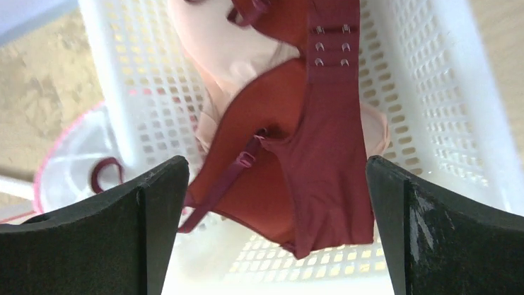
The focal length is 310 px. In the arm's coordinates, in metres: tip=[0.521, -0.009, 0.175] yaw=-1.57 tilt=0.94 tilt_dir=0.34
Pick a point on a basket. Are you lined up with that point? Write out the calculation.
Basket: pixel (441, 97)
Going straight down, the gripper lands at: (324, 148)
Error right in the image ≈ 0.075 m
Error up in the image ≈ 0.034 m
Image right, in the arm's axes = (cos(yaw), sin(yaw)) = (cos(-1.57), sin(-1.57)) = (0.001, -1.000)
Image up, in the arm's axes = (-sin(yaw), cos(yaw)) = (1.000, 0.001)
Move = error right × image right + error up × image up = 0.075 × (0.001, -1.000) + 0.034 × (1.000, 0.001) = (0.034, -0.075) m
New position = tip + move = (0.521, -0.009) + (0.034, -0.075) = (0.555, -0.084) m
Distance to move = √(0.034² + (-0.075)²) = 0.082 m
Lined up (within 0.02 m)? 0.082 ≥ 0.02, so no
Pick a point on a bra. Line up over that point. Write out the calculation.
Bra: pixel (314, 132)
Going straight down, the gripper lands at: (324, 148)
Error right in the image ≈ -0.009 m
Error up in the image ≈ 0.011 m
Image right, in the arm's axes = (cos(yaw), sin(yaw)) = (cos(-1.57), sin(-1.57)) = (0.001, -1.000)
Image up, in the arm's axes = (-sin(yaw), cos(yaw)) = (1.000, 0.001)
Move = error right × image right + error up × image up = -0.009 × (0.001, -1.000) + 0.011 × (1.000, 0.001) = (0.011, 0.009) m
New position = tip + move = (0.521, -0.009) + (0.011, 0.009) = (0.532, 0.000) m
Distance to move = √(0.011² + 0.009²) = 0.014 m
Lined up before the move (within 0.02 m)? 0.014 < 0.02, so yes
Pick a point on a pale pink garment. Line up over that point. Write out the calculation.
Pale pink garment: pixel (211, 47)
Going straight down, the gripper lands at: (324, 148)
Error right in the image ≈ -0.121 m
Error up in the image ≈ 0.090 m
Image right, in the arm's axes = (cos(yaw), sin(yaw)) = (cos(-1.57), sin(-1.57)) = (0.001, -1.000)
Image up, in the arm's axes = (-sin(yaw), cos(yaw)) = (1.000, 0.001)
Move = error right × image right + error up × image up = -0.121 × (0.001, -1.000) + 0.090 × (1.000, 0.001) = (0.090, 0.121) m
New position = tip + move = (0.521, -0.009) + (0.090, 0.121) = (0.611, 0.112) m
Distance to move = √(0.090² + 0.121²) = 0.151 m
Lined up before the move (within 0.02 m)? 0.151 ≥ 0.02, so no
